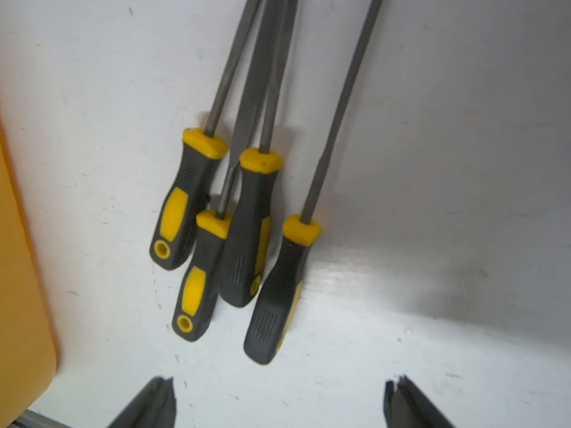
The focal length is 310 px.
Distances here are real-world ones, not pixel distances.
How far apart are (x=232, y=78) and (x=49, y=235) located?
0.479 ft

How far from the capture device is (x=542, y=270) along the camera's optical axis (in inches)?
4.08

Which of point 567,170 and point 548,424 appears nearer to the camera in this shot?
point 567,170

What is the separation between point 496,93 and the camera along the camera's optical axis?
0.310 ft

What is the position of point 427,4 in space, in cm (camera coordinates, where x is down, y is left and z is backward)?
(-5.7, -4.1, -9.4)

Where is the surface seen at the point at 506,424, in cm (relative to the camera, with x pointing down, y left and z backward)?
(7.4, -8.3, -12.1)

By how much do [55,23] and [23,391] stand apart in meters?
0.197

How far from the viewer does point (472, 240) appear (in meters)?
0.107

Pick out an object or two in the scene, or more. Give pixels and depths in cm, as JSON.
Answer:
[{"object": "table", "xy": [502, 131], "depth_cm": 9.7}]

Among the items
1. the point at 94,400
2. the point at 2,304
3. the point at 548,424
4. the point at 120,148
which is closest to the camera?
the point at 548,424

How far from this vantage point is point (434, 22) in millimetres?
94

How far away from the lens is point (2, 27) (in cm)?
14.7

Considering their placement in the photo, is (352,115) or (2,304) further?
(2,304)

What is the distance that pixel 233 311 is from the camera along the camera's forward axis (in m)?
0.150

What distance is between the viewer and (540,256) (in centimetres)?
10.3

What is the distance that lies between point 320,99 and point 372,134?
0.83 inches

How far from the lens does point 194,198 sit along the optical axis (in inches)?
4.95

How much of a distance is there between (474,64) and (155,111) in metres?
0.117
